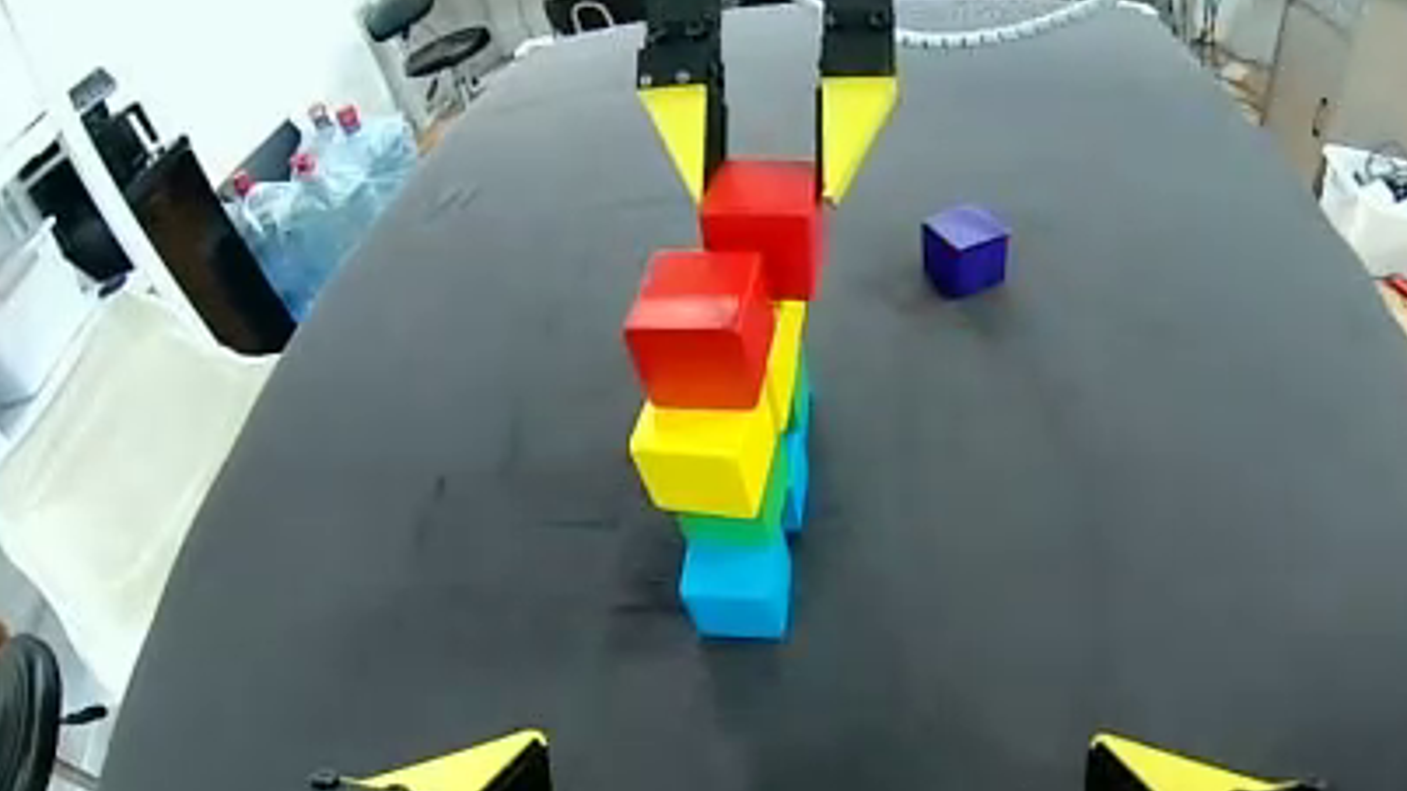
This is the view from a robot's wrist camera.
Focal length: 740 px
**Question:** Would 'it's to the right of the yellow cube @ (705, 460)' be a correct hint for locating the purple cube @ (964, 243) in this photo?
a. no
b. yes
**Answer:** b

**Question:** Would the red cube @ (698, 323) need a longer hook than the purple cube @ (964, 243) to pull it in to the camera?
a. yes
b. no
**Answer:** b

**Question:** If the yellow cube @ (705, 460) and the purple cube @ (964, 243) were slid sideways until both sat on one line of sight from the camera, which would be hidden behind the other, the purple cube @ (964, 243) or the yellow cube @ (705, 460)?
a. the yellow cube
b. the purple cube
**Answer:** b

**Question:** For someone facing the lens head-on, which arm, right or left, could reach the purple cube @ (964, 243) without crossing their body?
a. right
b. left
**Answer:** b

